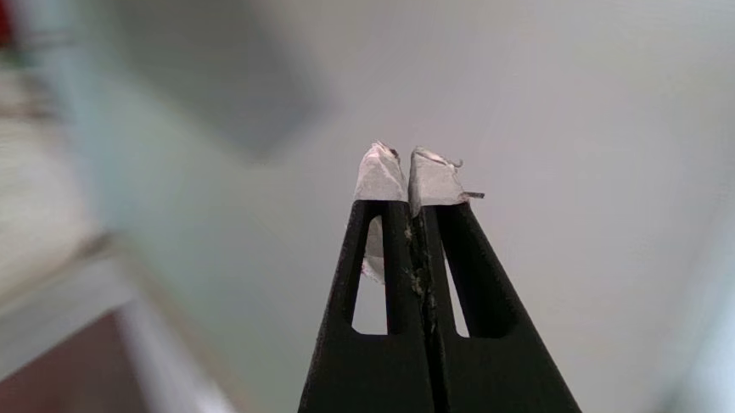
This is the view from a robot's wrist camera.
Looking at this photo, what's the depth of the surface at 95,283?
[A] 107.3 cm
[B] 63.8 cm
[B] 63.8 cm
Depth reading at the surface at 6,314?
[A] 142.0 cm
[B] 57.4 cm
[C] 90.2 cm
[B] 57.4 cm
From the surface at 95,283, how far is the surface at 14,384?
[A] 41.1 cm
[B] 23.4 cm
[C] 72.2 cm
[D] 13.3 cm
[D] 13.3 cm
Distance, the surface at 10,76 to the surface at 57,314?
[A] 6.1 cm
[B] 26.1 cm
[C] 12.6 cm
[B] 26.1 cm
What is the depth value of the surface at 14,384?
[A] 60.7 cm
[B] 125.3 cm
[A] 60.7 cm
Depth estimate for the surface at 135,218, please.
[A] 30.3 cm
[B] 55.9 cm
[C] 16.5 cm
[B] 55.9 cm
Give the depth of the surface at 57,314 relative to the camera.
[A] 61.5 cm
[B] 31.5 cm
[A] 61.5 cm
